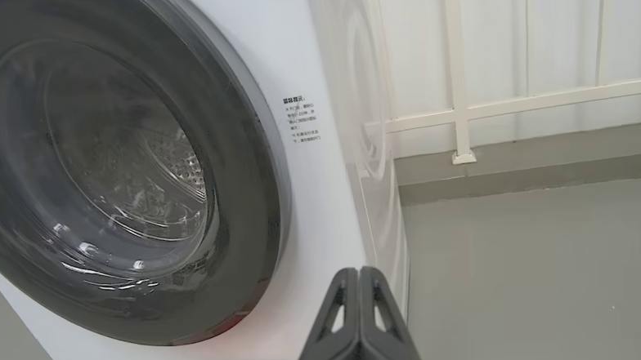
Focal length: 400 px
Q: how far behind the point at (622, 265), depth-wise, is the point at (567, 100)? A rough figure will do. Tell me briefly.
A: Looks like 45 centimeters.
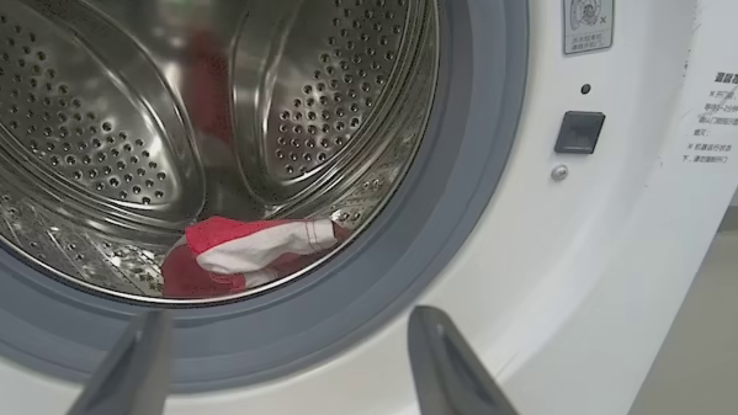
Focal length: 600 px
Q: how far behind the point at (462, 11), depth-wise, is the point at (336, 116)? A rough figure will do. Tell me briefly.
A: Looks like 35 centimeters.
